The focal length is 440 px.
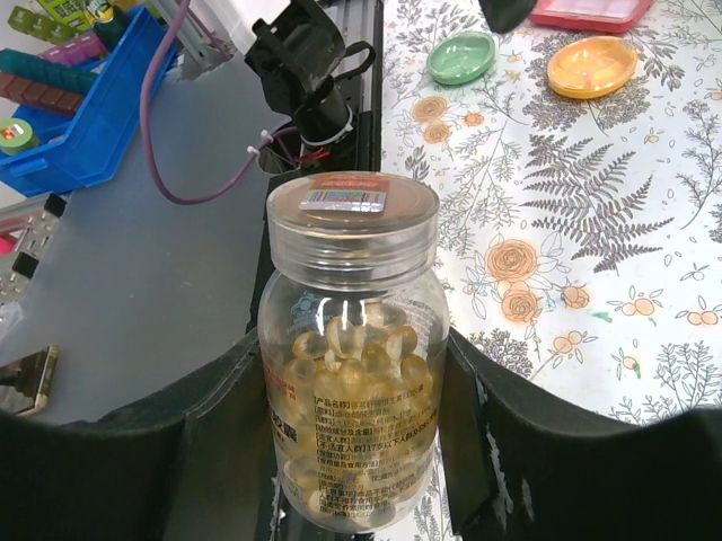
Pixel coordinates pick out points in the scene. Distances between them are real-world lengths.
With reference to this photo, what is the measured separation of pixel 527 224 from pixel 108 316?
46.2cm

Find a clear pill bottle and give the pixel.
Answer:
[351,361]

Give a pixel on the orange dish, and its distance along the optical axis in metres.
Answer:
[592, 68], 0.410 metres

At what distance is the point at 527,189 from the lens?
0.39 meters

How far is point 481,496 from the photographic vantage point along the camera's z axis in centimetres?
8.9

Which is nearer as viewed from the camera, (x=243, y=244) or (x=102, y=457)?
(x=102, y=457)

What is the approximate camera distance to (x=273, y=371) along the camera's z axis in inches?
4.23

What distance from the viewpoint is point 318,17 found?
394 mm

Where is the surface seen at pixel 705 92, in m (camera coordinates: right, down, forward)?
(0.289, -0.154, 0.369)

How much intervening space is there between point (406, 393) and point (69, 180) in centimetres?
72.8

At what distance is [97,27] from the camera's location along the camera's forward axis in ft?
2.37

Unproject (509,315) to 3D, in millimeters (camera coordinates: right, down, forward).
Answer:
(112, 30, 336)

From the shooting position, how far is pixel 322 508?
0.386ft

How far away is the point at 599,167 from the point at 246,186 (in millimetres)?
377

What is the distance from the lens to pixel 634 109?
386 mm

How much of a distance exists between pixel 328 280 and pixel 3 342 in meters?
0.66

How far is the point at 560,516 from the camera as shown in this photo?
0.06 m

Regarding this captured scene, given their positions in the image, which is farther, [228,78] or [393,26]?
[228,78]

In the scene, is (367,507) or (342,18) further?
(342,18)
